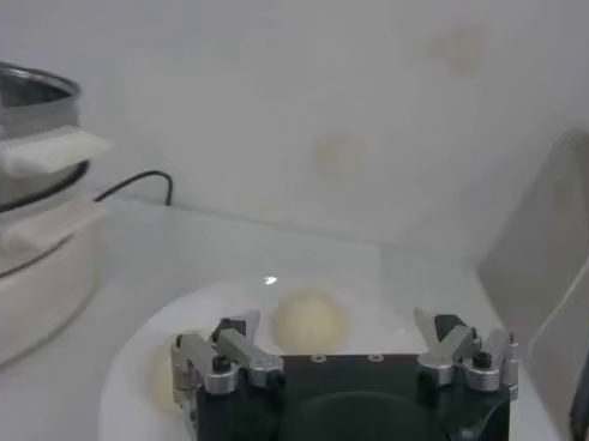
What's the distance from my viewpoint to the surface at 122,223?
=> 62.4 centimeters
How far off is the surface at 98,125 from whoever took this picture?
=> 64.0 centimeters
What's the length of the vector from the surface at 275,183 to the surface at 133,398?
=> 37.4 centimeters
Distance from the surface at 40,40 to the surface at 122,223?
=> 30.4 centimeters
Relative to the camera, is the surface at 205,142 nearer than the surface at 133,398? (yes/no)
=> no
At what distance from the camera does the surface at 275,183 appear?
=> 63.0 centimeters
Estimate the camera's range to the surface at 40,40.
=> 62.6 centimeters
